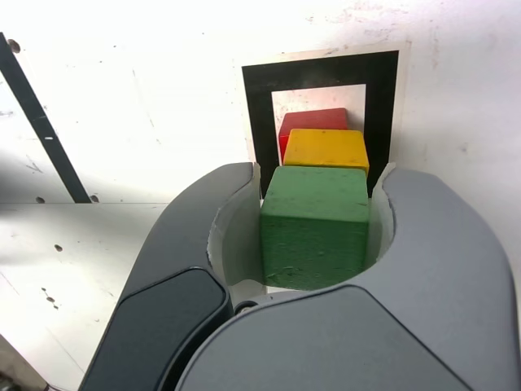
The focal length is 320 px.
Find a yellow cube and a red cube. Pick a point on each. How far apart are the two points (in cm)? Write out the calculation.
Yellow cube: at (325, 149), depth: about 16.2 cm
Red cube: at (309, 123), depth: about 20.3 cm
Difference in the image plane: about 2.3 cm
Depth difference = 20.3 - 16.2 = 4.1 cm
Straight-line distance = sqrt(difference in the image plane^2 + depth difference^2) = sqrt(2.3^2 + 4.1^2) = 4.7 cm
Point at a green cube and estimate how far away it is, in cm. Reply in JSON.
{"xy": [315, 224], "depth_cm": 11.2}
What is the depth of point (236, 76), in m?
0.214
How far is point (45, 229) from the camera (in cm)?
34.2
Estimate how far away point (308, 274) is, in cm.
12.2
